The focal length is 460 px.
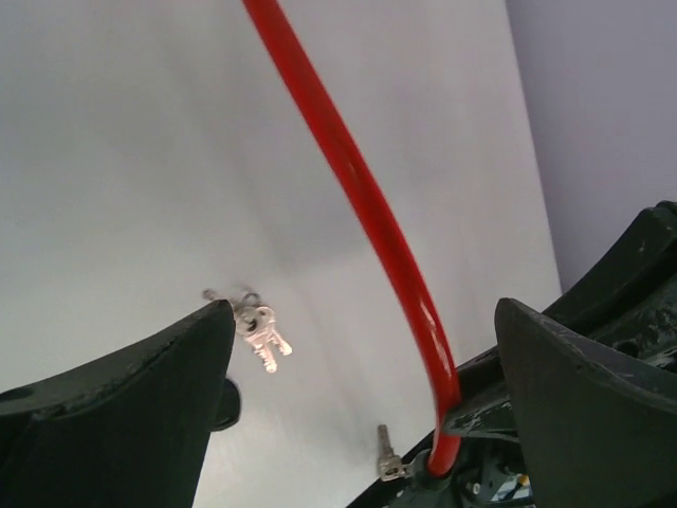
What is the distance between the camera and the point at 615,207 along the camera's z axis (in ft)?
2.03

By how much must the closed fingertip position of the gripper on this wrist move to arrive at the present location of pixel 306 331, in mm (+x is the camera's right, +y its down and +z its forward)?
(-30, 35, 166)

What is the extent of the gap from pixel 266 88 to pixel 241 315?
15.5cm

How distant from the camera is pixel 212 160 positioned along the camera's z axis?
11.07 inches

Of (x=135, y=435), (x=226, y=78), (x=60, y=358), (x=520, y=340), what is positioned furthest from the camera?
(x=226, y=78)

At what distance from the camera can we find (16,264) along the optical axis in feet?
0.69

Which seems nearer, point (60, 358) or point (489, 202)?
point (60, 358)

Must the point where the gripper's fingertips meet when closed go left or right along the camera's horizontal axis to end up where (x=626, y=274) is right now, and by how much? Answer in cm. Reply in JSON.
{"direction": "right", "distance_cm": 10.4}

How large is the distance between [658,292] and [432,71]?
372 millimetres

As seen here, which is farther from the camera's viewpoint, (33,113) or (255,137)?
(255,137)

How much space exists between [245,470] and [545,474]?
0.21 metres

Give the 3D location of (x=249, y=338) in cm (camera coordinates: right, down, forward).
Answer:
(-5.4, 5.1, 28.3)

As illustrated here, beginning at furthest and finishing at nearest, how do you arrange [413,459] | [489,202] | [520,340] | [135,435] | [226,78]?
1. [489,202]
2. [413,459]
3. [226,78]
4. [520,340]
5. [135,435]

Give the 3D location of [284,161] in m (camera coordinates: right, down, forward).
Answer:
(-0.037, -0.064, 0.320)

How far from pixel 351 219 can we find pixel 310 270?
60mm

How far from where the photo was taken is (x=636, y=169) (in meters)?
0.59

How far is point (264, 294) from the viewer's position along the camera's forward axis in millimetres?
296

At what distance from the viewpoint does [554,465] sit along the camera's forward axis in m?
0.10

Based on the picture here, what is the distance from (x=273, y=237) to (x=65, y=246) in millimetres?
120

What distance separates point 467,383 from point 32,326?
19.4cm

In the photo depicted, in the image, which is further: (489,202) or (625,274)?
(489,202)

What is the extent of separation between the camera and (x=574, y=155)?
2.097 ft

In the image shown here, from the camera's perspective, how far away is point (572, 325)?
181 millimetres

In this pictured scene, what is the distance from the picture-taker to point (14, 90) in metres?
0.22

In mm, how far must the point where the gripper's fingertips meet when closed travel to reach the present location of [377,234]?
27

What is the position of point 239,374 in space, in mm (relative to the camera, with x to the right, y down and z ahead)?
(-59, 72, 278)

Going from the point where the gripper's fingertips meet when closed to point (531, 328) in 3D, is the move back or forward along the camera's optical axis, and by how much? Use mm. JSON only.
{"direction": "back", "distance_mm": 36}
